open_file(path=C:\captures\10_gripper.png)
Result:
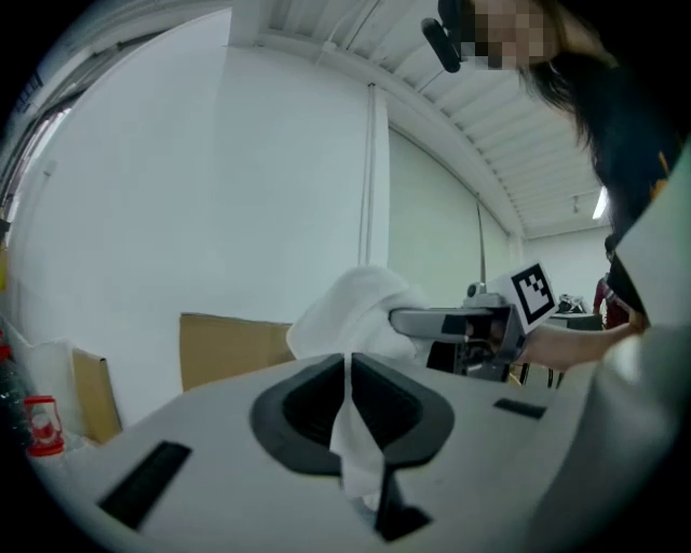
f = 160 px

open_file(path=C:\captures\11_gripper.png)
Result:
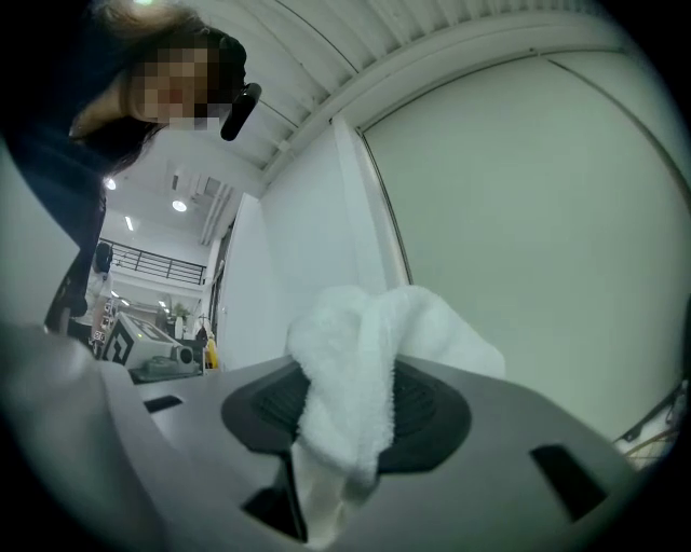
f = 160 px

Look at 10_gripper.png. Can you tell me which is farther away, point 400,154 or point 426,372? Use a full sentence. Checking point 400,154 against point 426,372, the farther from the camera turns out to be point 400,154.
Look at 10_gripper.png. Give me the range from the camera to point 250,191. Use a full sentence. The z-distance from the camera to point 250,191 is 468 mm.
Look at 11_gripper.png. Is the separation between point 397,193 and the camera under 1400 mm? yes
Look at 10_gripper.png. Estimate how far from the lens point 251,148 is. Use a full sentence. The camera is separated from point 251,148 by 471 mm.
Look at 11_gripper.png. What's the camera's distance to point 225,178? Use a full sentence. Point 225,178 has a depth from the camera of 1278 mm.
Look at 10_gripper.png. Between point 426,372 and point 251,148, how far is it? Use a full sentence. Point 251,148 and point 426,372 are 778 mm apart.
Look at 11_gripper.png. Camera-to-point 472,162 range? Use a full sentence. The distance from the camera to point 472,162 is 503 mm.
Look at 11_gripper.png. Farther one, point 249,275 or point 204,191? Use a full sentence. Between point 249,275 and point 204,191, the object deeper in the scene is point 204,191.
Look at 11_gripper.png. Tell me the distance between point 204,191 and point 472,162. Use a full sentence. The straight-line distance between point 204,191 and point 472,162 is 6054 mm.
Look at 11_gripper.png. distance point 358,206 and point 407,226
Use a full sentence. Point 358,206 and point 407,226 sit about 223 mm from each other.
